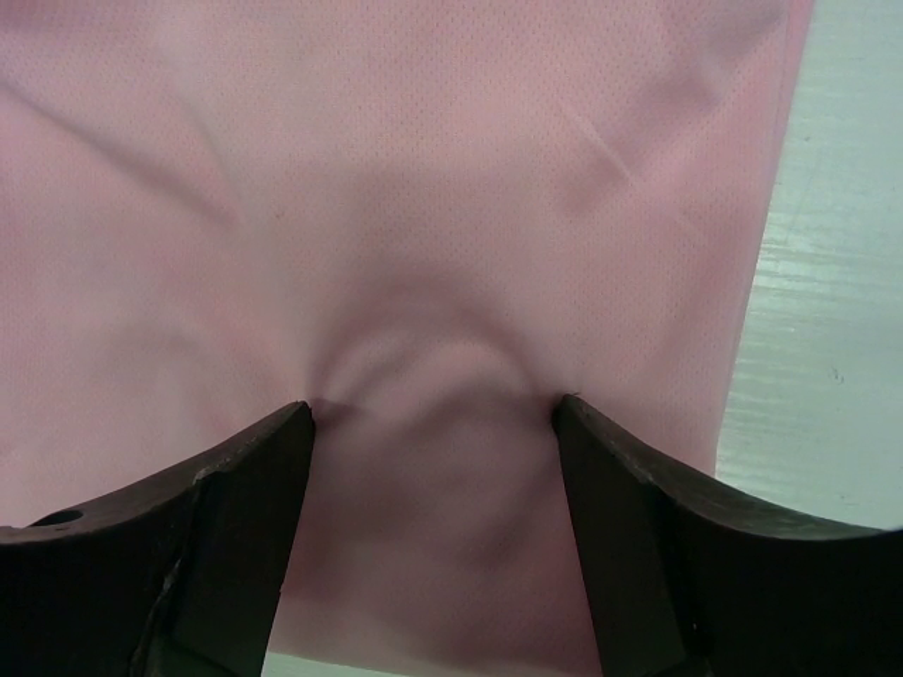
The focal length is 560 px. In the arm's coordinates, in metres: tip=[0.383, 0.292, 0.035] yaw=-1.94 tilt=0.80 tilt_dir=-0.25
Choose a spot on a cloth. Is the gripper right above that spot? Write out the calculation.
Cloth: at (425, 219)
Spot straight below the gripper: (434, 414)
Error right in the image ≈ 0.000 m
Error up in the image ≈ 0.049 m
Image right, in the arm's axes = (cos(yaw), sin(yaw)) = (cos(-1.94), sin(-1.94)) = (-0.361, -0.933)
Image up, in the arm's axes = (-sin(yaw), cos(yaw)) = (0.933, -0.361)
Move = error right * image right + error up * image up = 0.000 * (-0.361, -0.933) + 0.049 * (0.933, -0.361) = (0.046, -0.018) m
Target = tip + move = (0.383, 0.292) + (0.046, -0.018) = (0.429, 0.274) m
Distance to move = sqrt(0.046^2 + (-0.018)^2) = 0.049 m
Lined up (within 0.02 m)? 0.049 >= 0.02, so no
